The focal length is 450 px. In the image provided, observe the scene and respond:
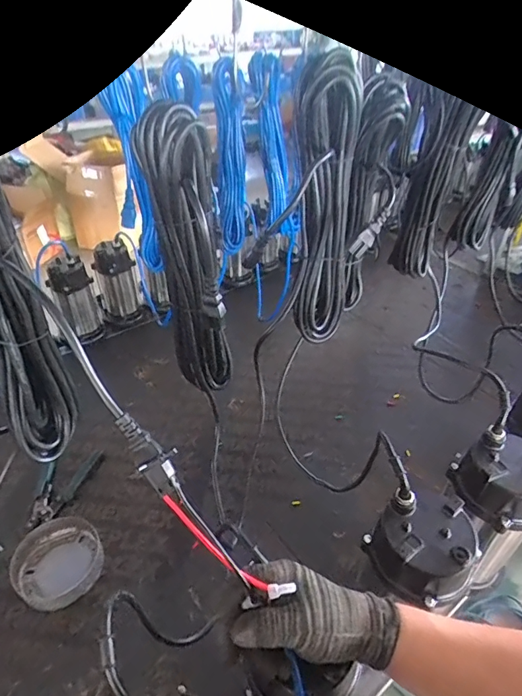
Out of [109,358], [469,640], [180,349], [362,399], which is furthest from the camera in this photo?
[109,358]

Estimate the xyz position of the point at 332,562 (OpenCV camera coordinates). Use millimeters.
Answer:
(125, 376, 785)

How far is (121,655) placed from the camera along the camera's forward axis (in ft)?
2.097

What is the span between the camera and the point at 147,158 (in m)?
0.423

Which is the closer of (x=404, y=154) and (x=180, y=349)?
(x=180, y=349)

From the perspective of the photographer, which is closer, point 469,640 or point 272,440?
point 469,640

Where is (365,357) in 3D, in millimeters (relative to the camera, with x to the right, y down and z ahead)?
(280, 26, 1208)

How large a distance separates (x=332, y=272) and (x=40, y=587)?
686 millimetres

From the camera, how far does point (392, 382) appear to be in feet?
3.651

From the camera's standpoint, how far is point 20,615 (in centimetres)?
70.6

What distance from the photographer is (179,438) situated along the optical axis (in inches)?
39.55

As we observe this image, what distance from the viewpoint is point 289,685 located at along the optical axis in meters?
0.413

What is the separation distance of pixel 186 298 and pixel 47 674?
587 mm

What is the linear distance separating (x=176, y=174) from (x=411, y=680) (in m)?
0.510

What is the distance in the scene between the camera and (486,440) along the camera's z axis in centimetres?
63.3

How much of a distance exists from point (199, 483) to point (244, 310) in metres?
0.669

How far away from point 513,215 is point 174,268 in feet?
3.102

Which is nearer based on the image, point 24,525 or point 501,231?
point 24,525

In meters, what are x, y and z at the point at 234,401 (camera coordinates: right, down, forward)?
(-0.063, 0.127, 1.058)

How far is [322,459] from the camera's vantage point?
942mm

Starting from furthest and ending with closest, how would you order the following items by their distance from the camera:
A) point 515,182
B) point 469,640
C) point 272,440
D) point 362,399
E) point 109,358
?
point 109,358 > point 362,399 > point 272,440 > point 515,182 > point 469,640

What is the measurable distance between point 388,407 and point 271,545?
444mm

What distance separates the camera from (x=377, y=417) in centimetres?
106.7
